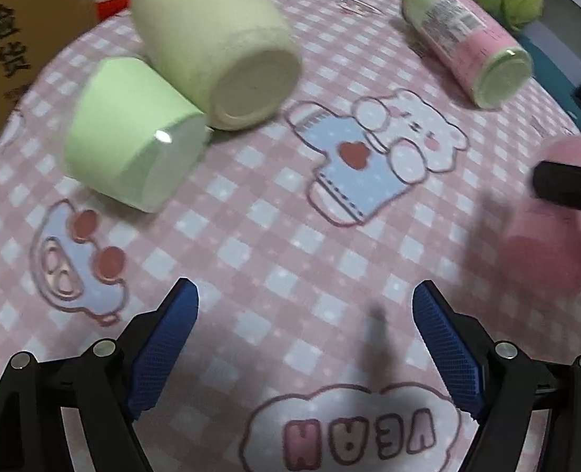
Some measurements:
> Point to a pink checked tablecloth, then give the depth in m. It may not be in the frame, in which case answer absent.
(284, 238), 0.150 m
> Distance of the spot at (215, 227) relative to the spot at (114, 137)? (Unit: m) Leave out the unit.
0.062
> Along the viewing direction, how far away is the light green cup @ (126, 143)? (Unit: m) Leave out the unit. It may not be in the frame, in which case answer absent.
0.103
> From the camera's point of view, is the spot at (299, 150) more than 0.3 m away? Write 1 for yes and 0 for no.
0
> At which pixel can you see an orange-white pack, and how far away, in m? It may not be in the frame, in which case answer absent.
absent
